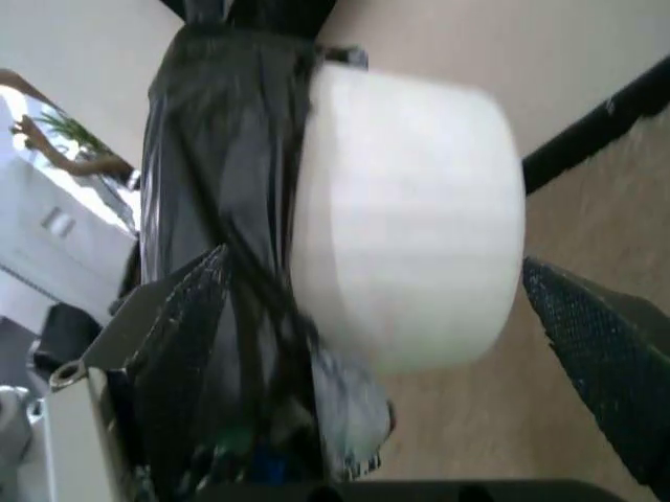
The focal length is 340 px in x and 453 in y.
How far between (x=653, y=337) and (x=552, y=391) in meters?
0.434

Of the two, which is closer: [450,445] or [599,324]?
[599,324]

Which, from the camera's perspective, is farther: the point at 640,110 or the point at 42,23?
the point at 42,23

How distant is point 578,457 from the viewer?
377mm

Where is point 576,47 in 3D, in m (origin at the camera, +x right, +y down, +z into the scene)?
(0.330, -0.205, 0.445)

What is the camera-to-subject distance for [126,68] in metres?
0.666

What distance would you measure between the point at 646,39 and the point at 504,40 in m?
0.164

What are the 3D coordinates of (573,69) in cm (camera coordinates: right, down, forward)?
(33.8, -19.0, 46.2)

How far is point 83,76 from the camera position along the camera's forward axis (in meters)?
0.708

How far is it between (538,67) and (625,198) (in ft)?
0.586

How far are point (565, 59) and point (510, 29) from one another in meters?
0.083

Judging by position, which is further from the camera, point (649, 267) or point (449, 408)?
point (449, 408)

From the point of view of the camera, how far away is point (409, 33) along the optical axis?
1.617ft

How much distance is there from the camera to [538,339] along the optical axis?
475mm

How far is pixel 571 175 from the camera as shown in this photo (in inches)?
21.25

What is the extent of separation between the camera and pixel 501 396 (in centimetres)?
48.5

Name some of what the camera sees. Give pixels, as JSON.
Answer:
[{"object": "trash bin", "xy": [419, 221]}, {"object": "garbage bag", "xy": [225, 178]}]

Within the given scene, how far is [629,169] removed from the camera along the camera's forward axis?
1.526ft
